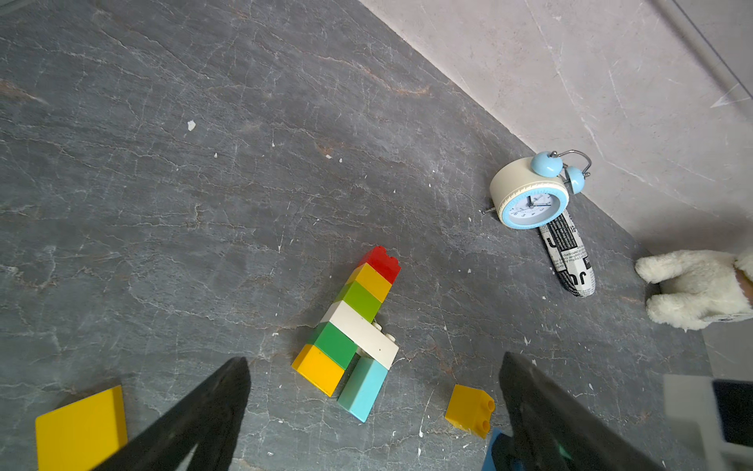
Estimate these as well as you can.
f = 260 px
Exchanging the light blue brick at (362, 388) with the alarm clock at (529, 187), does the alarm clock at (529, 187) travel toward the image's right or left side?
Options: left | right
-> left
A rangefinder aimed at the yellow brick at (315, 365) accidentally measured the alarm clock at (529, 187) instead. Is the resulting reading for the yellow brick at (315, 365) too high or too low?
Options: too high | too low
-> too high
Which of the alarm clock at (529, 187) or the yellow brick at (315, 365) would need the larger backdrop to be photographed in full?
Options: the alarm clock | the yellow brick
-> the alarm clock
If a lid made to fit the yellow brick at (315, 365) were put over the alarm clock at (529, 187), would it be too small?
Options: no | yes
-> yes
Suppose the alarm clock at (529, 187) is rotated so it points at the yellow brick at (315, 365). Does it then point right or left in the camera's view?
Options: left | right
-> left
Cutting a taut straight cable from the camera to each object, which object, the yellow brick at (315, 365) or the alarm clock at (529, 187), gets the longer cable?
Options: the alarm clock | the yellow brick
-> the alarm clock
